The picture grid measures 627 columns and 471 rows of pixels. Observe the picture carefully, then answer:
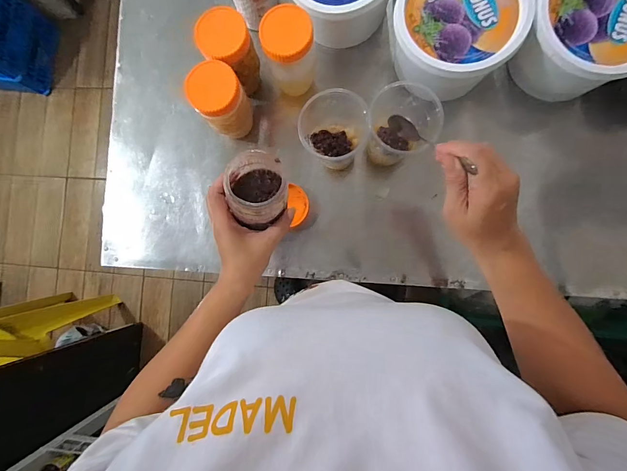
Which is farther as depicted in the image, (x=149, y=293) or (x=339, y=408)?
(x=149, y=293)

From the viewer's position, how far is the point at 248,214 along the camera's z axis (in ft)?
1.226

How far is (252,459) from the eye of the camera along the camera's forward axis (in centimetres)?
20.4

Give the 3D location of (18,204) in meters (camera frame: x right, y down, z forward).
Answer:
(-1.424, -0.149, 1.590)

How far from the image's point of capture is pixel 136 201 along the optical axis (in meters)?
0.609

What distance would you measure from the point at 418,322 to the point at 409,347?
2.3cm

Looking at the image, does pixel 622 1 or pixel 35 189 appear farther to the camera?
pixel 35 189

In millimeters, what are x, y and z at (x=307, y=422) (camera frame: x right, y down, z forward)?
(-5, 124, 224)

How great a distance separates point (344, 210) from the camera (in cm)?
58.2

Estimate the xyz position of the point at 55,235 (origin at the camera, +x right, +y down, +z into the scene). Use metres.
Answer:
(-1.249, 0.004, 1.600)

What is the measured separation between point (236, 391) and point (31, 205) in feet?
6.232

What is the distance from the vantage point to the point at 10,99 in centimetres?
160.5

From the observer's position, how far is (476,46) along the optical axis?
0.473m

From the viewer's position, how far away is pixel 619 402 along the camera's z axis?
1.060 feet

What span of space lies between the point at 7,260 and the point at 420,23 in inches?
77.36

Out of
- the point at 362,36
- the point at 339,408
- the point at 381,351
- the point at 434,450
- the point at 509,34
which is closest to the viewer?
the point at 434,450

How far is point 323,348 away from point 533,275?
0.244 m

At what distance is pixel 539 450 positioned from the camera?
0.675ft

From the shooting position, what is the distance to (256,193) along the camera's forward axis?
1.395 feet

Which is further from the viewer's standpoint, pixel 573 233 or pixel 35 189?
pixel 35 189

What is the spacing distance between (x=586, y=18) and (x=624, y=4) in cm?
5.4

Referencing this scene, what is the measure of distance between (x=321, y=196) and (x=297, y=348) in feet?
1.194

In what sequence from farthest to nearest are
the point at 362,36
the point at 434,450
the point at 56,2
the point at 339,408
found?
the point at 56,2, the point at 362,36, the point at 339,408, the point at 434,450
